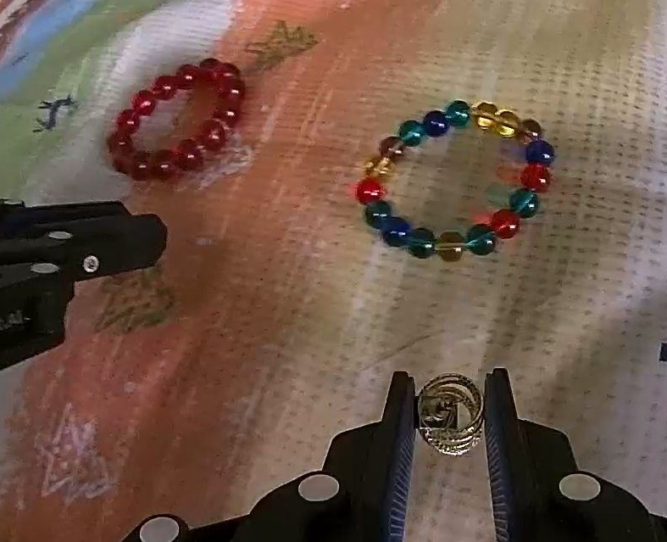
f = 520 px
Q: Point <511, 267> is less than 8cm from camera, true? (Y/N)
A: N
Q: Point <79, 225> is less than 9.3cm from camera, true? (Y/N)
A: N
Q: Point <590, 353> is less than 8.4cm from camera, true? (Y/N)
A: N
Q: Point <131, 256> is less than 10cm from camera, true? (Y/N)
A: N
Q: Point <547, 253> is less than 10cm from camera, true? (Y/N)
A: N
